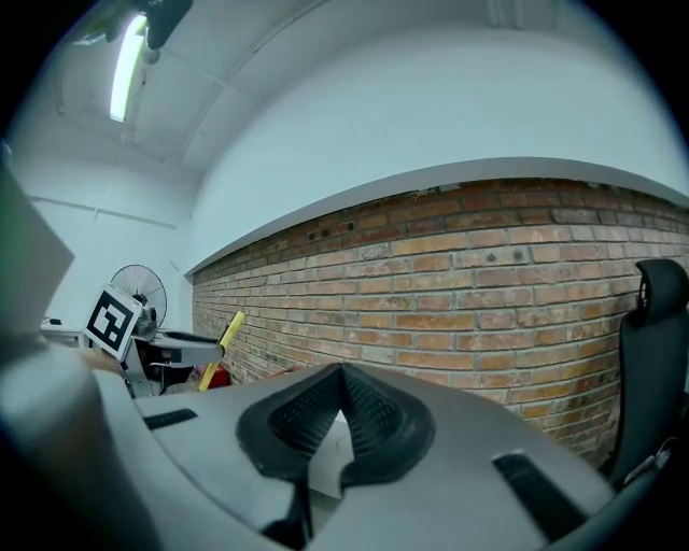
[request] In terms of distance to the camera, which is greater: the point at (373,140) or the point at (261,143)?
[reply] The point at (261,143)
[request] Looking at this photo, what's the depth of the knife at (233,327)?
[reply] 21.6 cm
[request] Of the point at (314,284) and the point at (430,255), is the latter farther from the camera? Yes or no?
[reply] No
[request] Straight-line distance, the point at (455,365) to the point at (261,143)?
[reply] 141.2 cm
[request] Which is nearest the camera out of the point at (415,180) and the point at (334,330)?
[reply] The point at (415,180)
[request] Please report the distance between the lens and the point at (455,365).
[reply] 37.6 cm
[request] How far are the knife at (233,327) and the point at (430,255) from each other?
[reply] 50.2 cm
